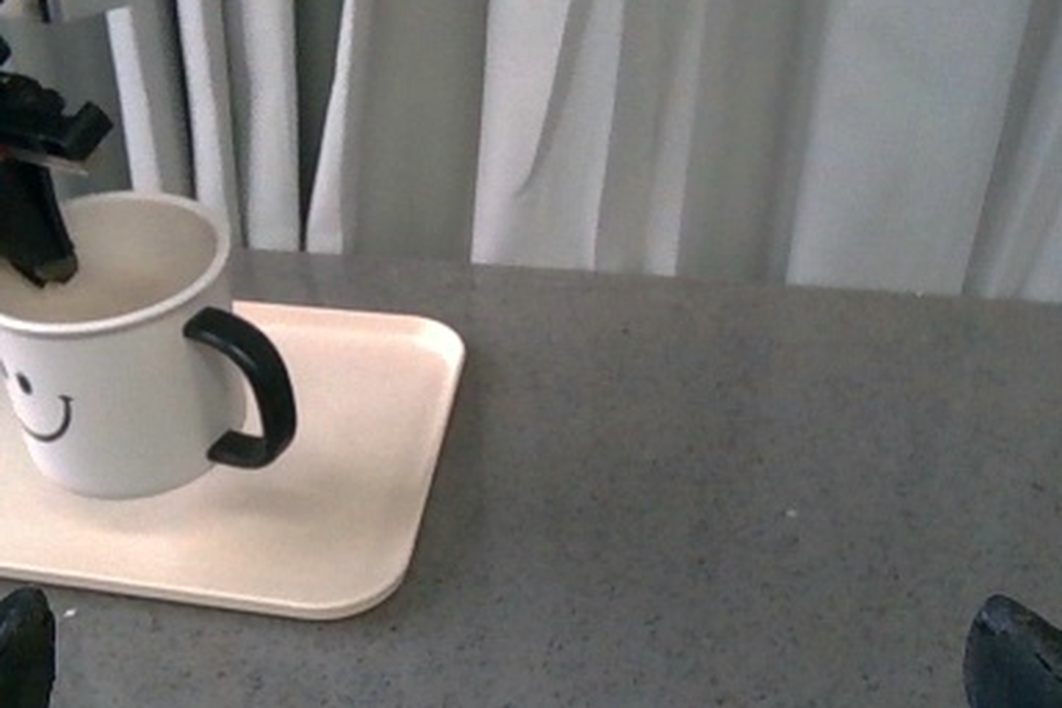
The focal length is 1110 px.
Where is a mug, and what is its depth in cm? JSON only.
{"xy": [128, 358], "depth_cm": 40.5}
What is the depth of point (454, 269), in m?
0.69
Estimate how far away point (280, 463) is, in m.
0.52
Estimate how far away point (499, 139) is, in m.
0.64
